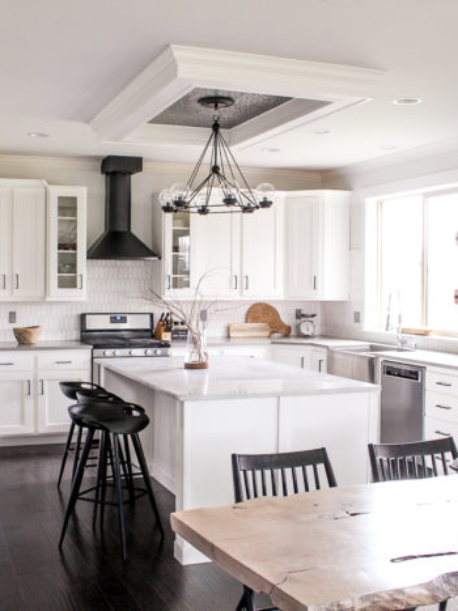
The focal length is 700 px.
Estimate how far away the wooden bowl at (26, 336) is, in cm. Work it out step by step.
Endpoints: (12, 331), (40, 331)
Actual size ≈ 25.9 cm
Apparent size = 40 - 12 = 28 px
Distance = focal length × actual size / apparent size = 700 × 25.9 / 28 = 647.5 cm
